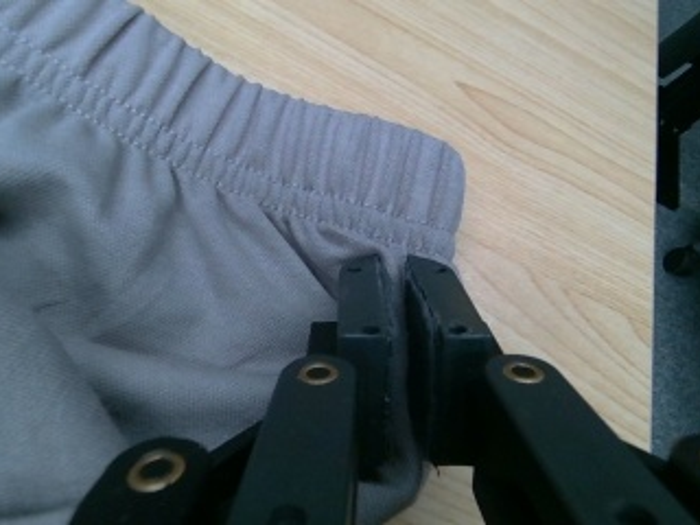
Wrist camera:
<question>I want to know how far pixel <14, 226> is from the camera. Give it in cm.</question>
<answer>8.2 centimeters</answer>
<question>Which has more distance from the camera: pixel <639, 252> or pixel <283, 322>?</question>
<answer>Pixel <639, 252></answer>
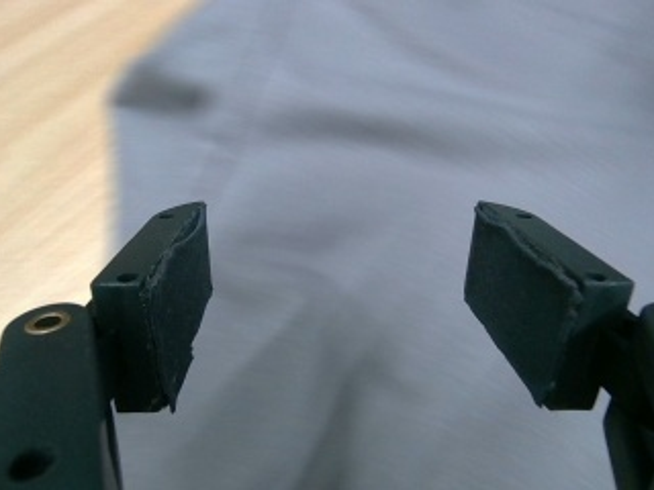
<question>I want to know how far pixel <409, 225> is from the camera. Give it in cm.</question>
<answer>17.5 centimeters</answer>
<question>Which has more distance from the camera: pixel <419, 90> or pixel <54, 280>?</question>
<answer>Pixel <419, 90></answer>
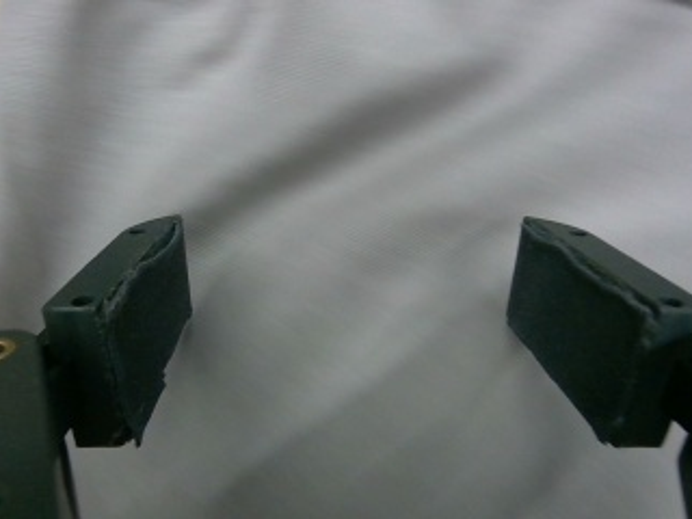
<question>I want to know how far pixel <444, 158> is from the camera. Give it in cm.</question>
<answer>13.0 centimeters</answer>
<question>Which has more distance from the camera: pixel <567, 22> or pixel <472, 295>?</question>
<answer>Pixel <567, 22></answer>
